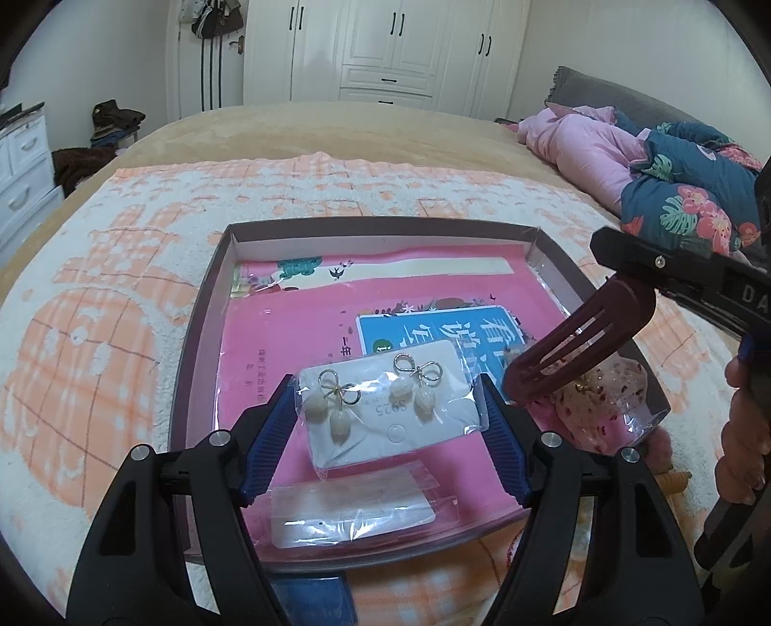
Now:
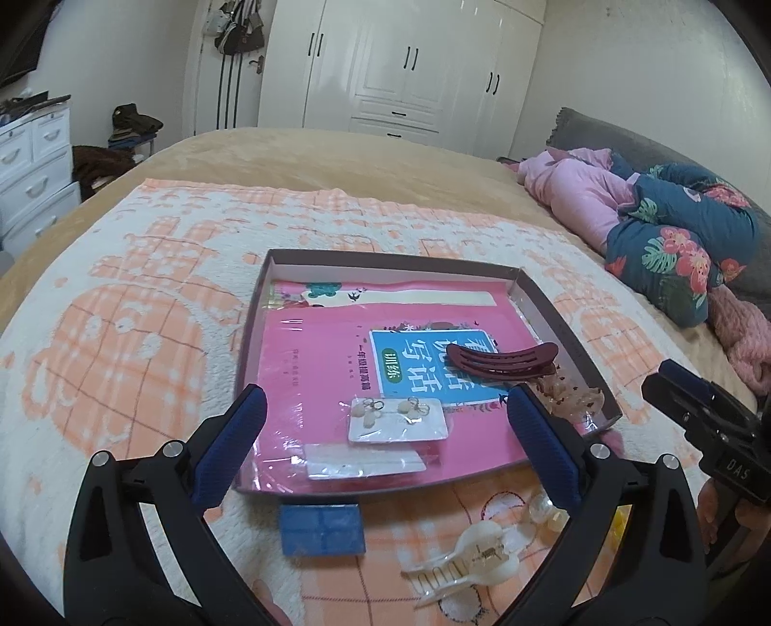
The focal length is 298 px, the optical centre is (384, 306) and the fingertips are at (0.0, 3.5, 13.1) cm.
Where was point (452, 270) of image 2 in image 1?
[457, 232]
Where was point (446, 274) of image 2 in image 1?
[450, 237]
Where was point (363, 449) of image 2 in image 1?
[348, 496]
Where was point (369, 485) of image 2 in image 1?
[357, 549]
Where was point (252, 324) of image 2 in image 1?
[203, 319]
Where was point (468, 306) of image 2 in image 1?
[480, 275]
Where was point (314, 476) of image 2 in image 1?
[282, 543]
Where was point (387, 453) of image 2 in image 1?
[381, 501]
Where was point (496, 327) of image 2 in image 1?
[516, 301]
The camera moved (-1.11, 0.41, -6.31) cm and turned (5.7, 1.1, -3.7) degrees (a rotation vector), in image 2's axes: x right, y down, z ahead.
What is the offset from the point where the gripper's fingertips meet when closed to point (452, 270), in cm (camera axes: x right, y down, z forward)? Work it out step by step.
Same point in image 1: (457, 232)
Lens distortion: small
Without the rotation = (457, 232) rotated by (-5.7, -1.1, 3.7) degrees = (453, 268)
Parallax in y = 268 - 270 = -2 px, too small to triangulate
Depth by eye ≈ 33.5 cm
Right of the camera ≈ 7.8 cm
Down from the camera ≈ -4.2 cm
From the fingertips = (right, down, depth) - fingertips = (7.8, -4.2, 33.5) - (0.0, 3.5, 13.1) = (7.8, -7.7, 20.4) cm
If I closed now, would that point be between the fingertips? no
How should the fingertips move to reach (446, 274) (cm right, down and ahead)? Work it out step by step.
Same point in image 1: (450, 237)
Lens distortion: small
Without the rotation = (450, 237) rotated by (-5.7, -1.1, 3.7) degrees = (446, 272)
Parallax in y = 272 - 274 = -2 px, too small to triangulate
Depth by eye ≈ 33.6 cm
Right of the camera = (x - centre x) × depth / focal length = (446 - 384) × 33.6 / 298 = 7.0 cm
Down from the camera = (y - centre y) × depth / focal length = (274 - 306) × 33.6 / 298 = -3.6 cm
From the fingertips = (right, down, depth) - fingertips = (7.0, -3.6, 33.6) - (0.0, 3.5, 13.1) = (7.0, -7.1, 20.5) cm
If I closed now, would that point be between the fingertips? no
